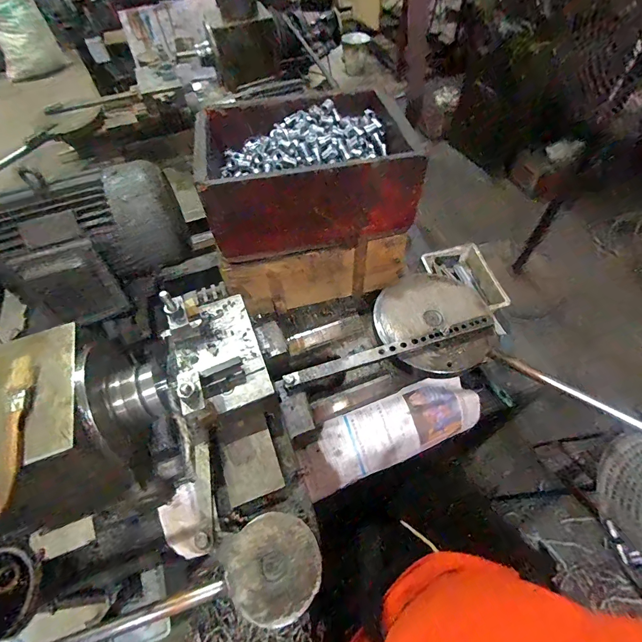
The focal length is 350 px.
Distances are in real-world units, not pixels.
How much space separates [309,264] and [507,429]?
0.490 m

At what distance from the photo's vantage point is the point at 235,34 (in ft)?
3.347

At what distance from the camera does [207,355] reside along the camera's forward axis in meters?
0.497

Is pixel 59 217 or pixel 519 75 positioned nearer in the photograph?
pixel 59 217

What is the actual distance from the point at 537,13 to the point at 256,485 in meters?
2.307

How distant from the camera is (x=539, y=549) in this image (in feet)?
1.852

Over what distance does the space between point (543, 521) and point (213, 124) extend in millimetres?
889

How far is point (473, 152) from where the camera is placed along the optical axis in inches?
92.98

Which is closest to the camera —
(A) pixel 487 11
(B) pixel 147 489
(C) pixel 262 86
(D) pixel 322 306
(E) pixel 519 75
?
(B) pixel 147 489

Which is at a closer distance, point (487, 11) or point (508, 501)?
point (508, 501)

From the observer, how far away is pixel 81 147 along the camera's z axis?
1114 mm

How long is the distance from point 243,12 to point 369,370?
3.514 ft

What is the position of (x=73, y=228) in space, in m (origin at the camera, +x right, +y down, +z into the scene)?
(-0.389, -0.146, 0.557)

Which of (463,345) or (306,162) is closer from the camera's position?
(463,345)

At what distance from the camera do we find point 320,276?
720mm

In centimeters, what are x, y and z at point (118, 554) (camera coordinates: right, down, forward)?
(-31.9, 36.9, 55.9)

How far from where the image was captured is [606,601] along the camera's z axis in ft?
1.663

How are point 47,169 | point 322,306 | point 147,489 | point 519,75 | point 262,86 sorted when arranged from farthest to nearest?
point 519,75 → point 47,169 → point 262,86 → point 322,306 → point 147,489

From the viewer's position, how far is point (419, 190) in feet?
1.952

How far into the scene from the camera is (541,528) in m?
0.578

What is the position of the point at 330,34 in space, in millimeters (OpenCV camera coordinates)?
(31, -930, 1151)

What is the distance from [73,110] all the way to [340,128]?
0.954 meters

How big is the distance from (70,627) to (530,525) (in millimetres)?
1005
